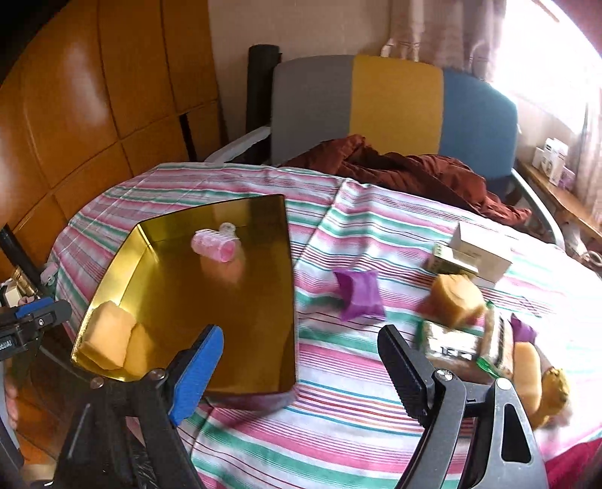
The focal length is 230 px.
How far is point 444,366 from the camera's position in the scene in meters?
0.180

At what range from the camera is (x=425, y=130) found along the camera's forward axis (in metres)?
0.707

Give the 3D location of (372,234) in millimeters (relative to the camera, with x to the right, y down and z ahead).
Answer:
(108, -44, 331)

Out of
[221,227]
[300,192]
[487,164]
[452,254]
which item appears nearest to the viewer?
[452,254]

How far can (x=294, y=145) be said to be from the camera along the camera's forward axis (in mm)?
967

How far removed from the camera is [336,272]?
0.831 feet

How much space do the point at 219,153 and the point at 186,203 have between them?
15.47 inches

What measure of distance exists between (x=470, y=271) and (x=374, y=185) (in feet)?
0.938

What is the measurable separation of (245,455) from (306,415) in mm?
69

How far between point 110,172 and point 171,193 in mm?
549

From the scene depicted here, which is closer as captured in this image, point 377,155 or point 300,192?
point 300,192

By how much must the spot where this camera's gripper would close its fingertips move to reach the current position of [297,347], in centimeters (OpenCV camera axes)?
(-0.3, 2.8, 4.0)

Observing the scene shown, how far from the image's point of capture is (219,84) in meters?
1.082

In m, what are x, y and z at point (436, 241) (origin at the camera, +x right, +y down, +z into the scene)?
(0.219, -0.036, 0.323)

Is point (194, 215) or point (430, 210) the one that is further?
point (430, 210)

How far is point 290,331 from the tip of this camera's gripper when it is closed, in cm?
11.4

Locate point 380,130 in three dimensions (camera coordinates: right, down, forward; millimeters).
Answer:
(324, -538, 783)

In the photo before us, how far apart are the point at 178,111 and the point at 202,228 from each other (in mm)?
1053

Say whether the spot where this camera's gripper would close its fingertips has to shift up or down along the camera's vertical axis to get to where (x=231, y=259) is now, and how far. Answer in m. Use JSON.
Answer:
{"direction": "up", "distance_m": 0.042}

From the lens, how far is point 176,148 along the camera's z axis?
1.004m

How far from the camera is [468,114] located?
58.4 cm

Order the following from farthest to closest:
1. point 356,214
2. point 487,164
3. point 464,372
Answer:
point 487,164
point 356,214
point 464,372

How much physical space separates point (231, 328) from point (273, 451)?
140 mm

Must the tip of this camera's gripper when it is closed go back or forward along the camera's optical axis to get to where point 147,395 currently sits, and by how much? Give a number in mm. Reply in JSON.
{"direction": "back", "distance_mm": 73}

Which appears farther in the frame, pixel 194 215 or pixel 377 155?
pixel 377 155

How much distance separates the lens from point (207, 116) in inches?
43.89

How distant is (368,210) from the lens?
0.379 metres
